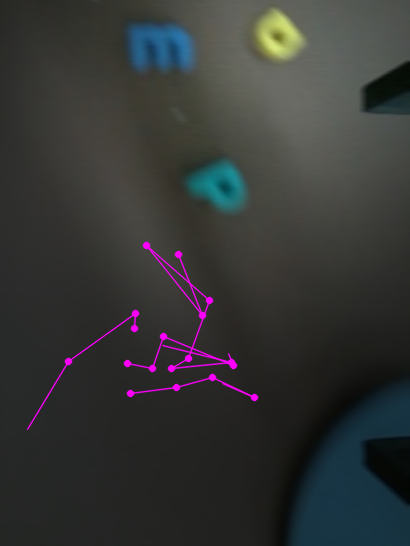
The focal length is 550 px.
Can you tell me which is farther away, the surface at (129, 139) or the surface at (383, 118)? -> the surface at (383, 118)
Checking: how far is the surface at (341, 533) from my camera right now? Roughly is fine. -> 361 millimeters
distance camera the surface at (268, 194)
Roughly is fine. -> 349 millimeters
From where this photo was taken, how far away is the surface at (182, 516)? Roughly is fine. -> 333 millimeters
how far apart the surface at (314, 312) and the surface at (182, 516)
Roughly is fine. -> 148 millimeters
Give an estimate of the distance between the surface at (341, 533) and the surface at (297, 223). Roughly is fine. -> 198 millimeters
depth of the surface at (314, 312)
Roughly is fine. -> 361 millimeters
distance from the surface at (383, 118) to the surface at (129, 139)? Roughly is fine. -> 179 millimeters
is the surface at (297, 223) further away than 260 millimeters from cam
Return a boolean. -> true
